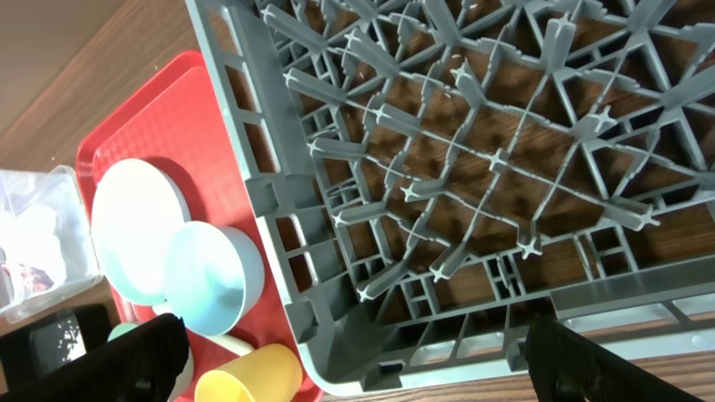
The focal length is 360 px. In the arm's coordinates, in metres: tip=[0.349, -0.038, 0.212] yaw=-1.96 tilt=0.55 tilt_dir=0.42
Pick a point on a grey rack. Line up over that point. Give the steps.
Grey rack: pixel (369, 353)
Spot straight below the gripper: (464, 229)
Offset right in the image ≈ -0.061 m
Offset up in the image ≈ -0.093 m
Image right, in the arm's axes = (cos(yaw), sin(yaw)) = (cos(-1.96), sin(-1.96)) = (-0.379, -0.925)
Image up, in the arm's axes = (-sin(yaw), cos(yaw)) = (0.925, -0.379)
Move = offset right · image right + offset up · image up = -0.061 · (-0.379, -0.925) + (-0.093) · (0.925, -0.379) = (-0.063, 0.092) m
Target = tip + move = (0.349, -0.038) + (-0.063, 0.092) = (0.286, 0.054) m
Distance to move = √((-0.063)² + 0.092²) = 0.112 m
Already lined up (within 0.02 m)? 0.112 ≥ 0.02, so no
